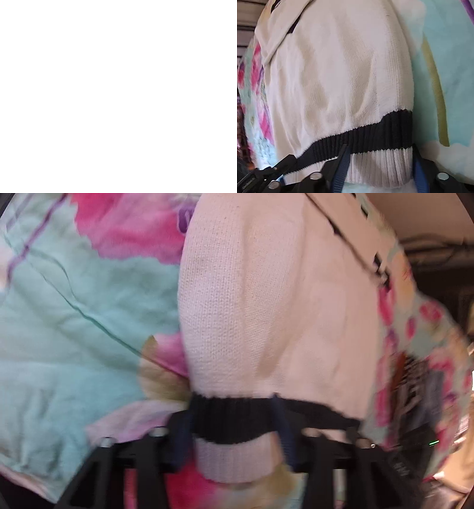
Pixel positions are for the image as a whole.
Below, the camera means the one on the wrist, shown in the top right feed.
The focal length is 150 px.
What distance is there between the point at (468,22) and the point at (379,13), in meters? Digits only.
0.08
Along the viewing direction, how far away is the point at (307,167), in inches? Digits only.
7
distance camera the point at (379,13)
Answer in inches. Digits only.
5
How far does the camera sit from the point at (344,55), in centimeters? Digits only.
15
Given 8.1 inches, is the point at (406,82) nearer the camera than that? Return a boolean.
True
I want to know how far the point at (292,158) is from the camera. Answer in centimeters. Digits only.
20
